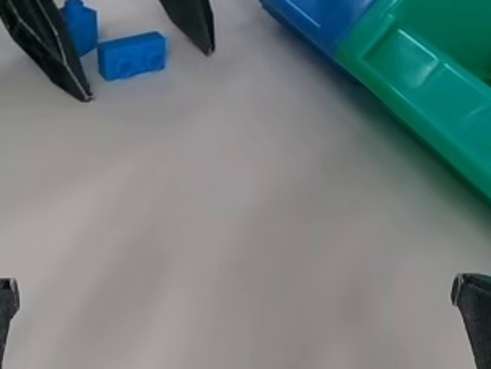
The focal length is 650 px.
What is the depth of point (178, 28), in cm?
33.1
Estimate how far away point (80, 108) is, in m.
0.274
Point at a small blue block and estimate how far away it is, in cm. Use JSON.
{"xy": [132, 56], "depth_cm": 28.9}
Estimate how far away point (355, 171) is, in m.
0.254
